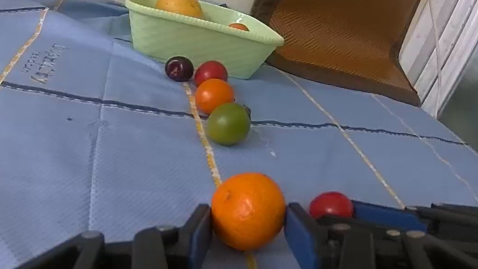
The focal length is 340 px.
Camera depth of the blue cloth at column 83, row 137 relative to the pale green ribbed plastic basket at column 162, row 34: closer.
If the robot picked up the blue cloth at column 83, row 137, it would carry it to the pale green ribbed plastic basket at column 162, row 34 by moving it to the right in the frame.
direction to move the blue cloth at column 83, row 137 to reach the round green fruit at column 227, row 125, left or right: right
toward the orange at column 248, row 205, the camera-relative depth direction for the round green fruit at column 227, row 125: closer
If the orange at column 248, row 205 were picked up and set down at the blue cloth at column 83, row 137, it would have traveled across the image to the left.
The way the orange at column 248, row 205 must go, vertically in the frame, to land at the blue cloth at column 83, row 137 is up.
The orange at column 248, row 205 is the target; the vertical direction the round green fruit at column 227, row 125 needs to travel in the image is down.
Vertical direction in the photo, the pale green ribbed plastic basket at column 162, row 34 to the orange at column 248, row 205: down.
